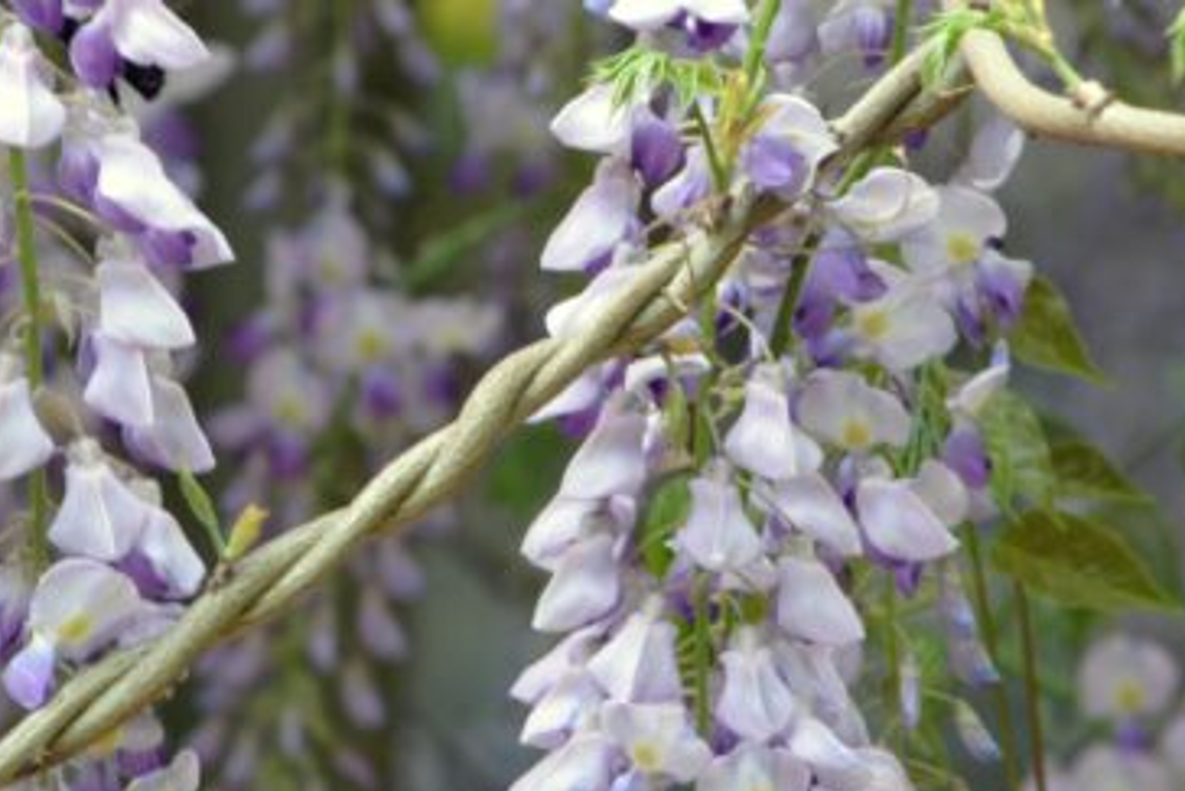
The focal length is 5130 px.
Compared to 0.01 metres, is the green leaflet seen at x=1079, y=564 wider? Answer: Yep
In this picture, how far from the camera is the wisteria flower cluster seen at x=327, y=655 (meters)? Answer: Approximately 1.55 metres
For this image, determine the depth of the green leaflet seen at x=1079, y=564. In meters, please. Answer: Approximately 1.27 metres
